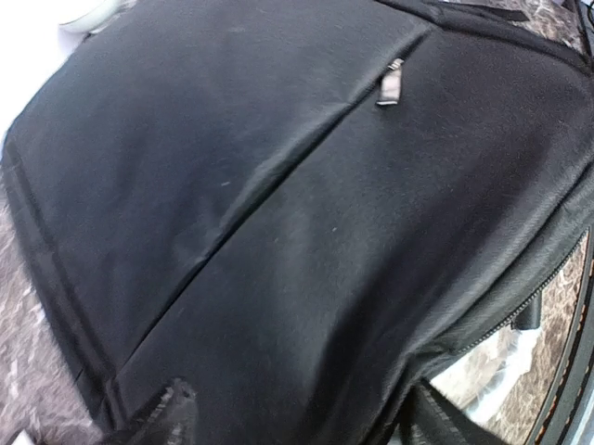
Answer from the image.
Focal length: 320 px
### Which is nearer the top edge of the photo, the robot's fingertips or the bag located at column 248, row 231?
the bag located at column 248, row 231

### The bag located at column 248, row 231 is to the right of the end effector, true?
no

